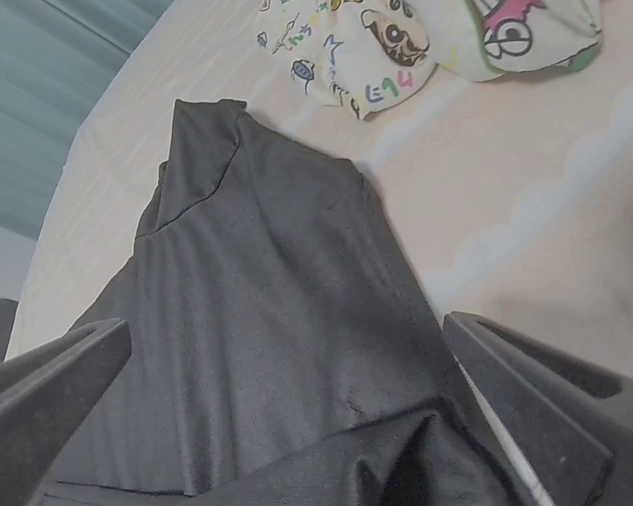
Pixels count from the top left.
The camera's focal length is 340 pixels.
Operator: Nearer to camera: point (242, 255), or point (375, 261)?
Robot: point (375, 261)
Operator: From where this photo was taken, how far away is point (371, 192)?
Robot: approx. 0.164 metres
Operator: Is the separation between point (273, 275) and the camera under 0.5 metres? (Y/N)
Robot: Y
Operator: Depth estimate for point (514, 140), please.
Robot: approx. 0.134 metres
Operator: Say how far point (371, 192) is from point (394, 416).
Robot: approx. 0.097 metres
Operator: Looking at this photo, what's the depth of point (394, 416)?
Robot: approx. 0.134 metres
